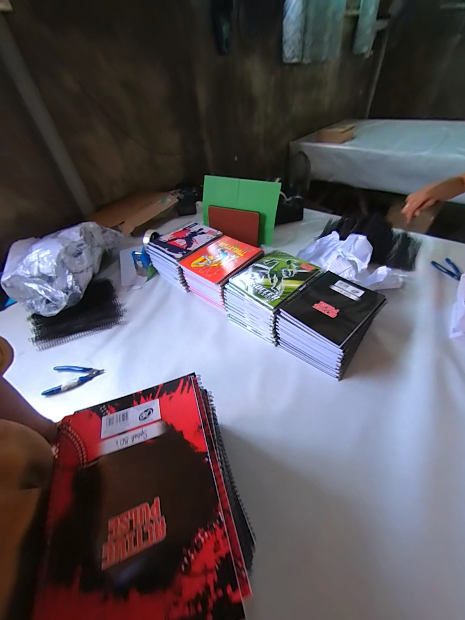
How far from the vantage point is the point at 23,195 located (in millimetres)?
1030

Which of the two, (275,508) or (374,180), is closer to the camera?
(275,508)

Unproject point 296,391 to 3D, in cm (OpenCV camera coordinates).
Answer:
(13.7, 17.5, 50.9)

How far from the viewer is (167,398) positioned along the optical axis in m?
0.279

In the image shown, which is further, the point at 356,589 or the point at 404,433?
the point at 404,433

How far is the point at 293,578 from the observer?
0.346 m

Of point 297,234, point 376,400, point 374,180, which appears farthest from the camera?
point 374,180

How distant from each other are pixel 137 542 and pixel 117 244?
0.935 metres

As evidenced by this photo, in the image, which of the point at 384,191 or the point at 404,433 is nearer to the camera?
the point at 404,433

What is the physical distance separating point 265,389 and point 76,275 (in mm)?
613

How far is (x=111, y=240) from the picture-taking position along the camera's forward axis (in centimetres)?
87.4

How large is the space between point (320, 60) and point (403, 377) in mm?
2503

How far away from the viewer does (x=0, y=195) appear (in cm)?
99.3

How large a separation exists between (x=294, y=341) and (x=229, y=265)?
269 millimetres

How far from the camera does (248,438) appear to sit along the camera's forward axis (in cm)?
45.8

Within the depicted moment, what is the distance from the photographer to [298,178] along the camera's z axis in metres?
1.497

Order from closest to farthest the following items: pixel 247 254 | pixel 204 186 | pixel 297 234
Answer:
pixel 247 254
pixel 204 186
pixel 297 234

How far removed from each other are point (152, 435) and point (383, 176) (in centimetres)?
229.6

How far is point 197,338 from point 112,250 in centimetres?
55.8

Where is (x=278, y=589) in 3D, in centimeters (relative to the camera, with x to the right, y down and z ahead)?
(6.6, 39.8, 33.8)

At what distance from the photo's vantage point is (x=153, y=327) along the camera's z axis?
657 millimetres

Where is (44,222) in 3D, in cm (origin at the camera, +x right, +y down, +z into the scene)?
(-96.0, -44.6, 121.0)

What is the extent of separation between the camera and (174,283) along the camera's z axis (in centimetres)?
77.2
